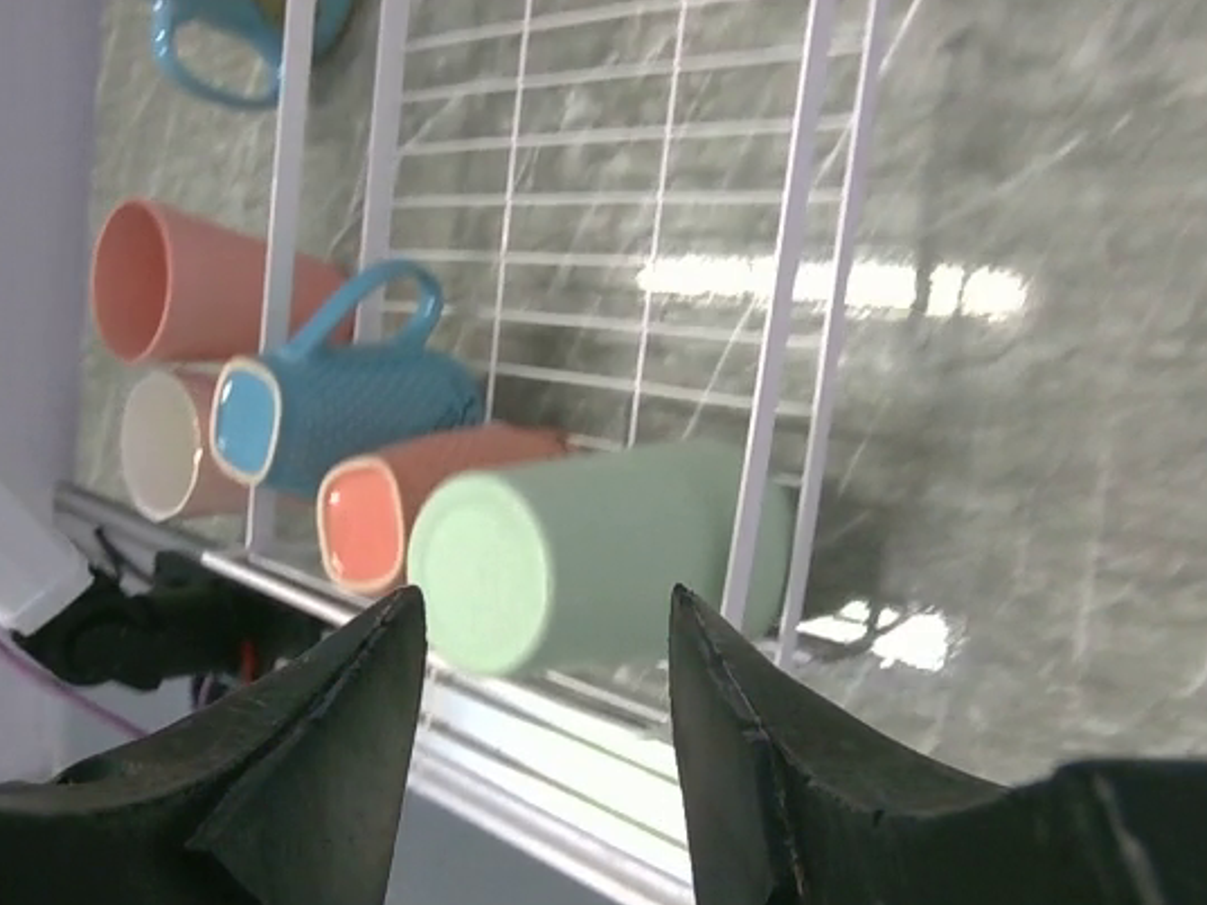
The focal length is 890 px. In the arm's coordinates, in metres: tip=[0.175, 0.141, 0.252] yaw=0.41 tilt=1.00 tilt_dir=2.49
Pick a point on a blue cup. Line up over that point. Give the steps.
Blue cup: at (302, 406)
Going straight down, the gripper lands at: (955, 524)
Offset right in the picture: about -0.217 m
Offset up in the picture: about 0.047 m
Picture right, in the arm's axes = (cos(yaw), sin(yaw)) = (cos(0.41), sin(0.41)) = (0.917, 0.399)
Picture up, in the arm's axes = (-sin(yaw), cos(yaw)) = (-0.399, 0.917)
Move = offset right * picture right + offset up * picture up = -0.217 * (0.917, 0.399) + 0.047 * (-0.399, 0.917) = (-0.218, -0.043) m
Goal = tip + move = (0.175, 0.141) + (-0.218, -0.043) = (-0.043, 0.098) m
Length of the move = sqrt((-0.218)^2 + (-0.043)^2) = 0.222 m
Already lined up (within 0.02 m)? 0.222 >= 0.02, so no
